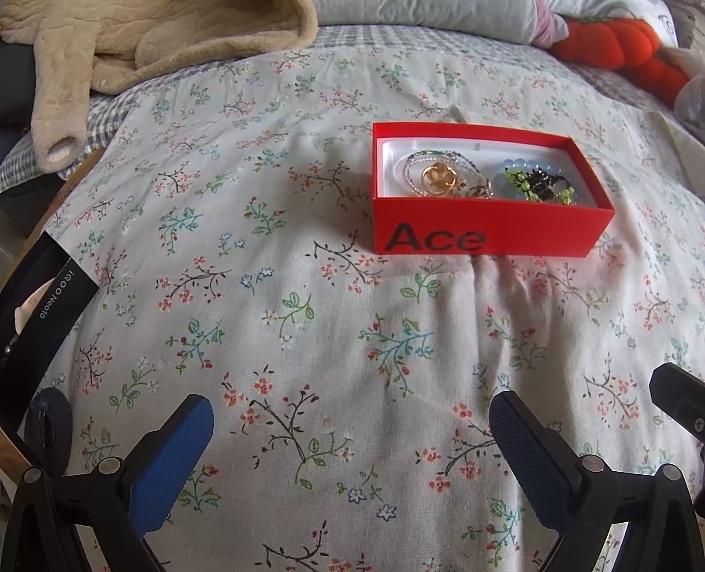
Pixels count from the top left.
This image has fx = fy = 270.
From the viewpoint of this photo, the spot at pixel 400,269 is 23 cm away.
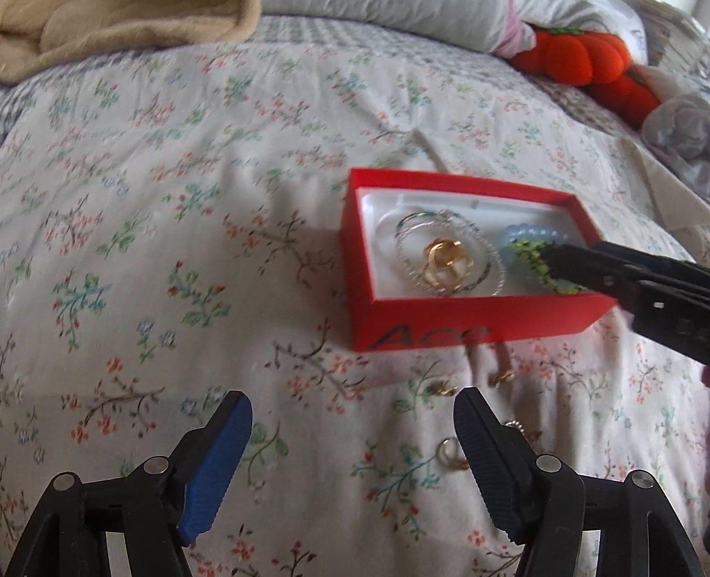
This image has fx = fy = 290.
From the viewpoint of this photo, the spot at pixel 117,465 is 12 cm away.
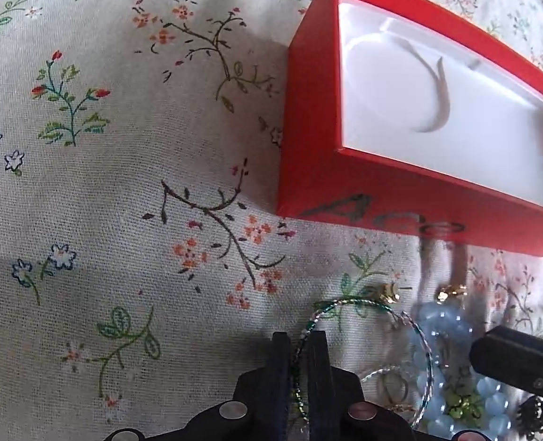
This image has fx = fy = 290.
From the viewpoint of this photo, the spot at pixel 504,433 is 12 cm away.
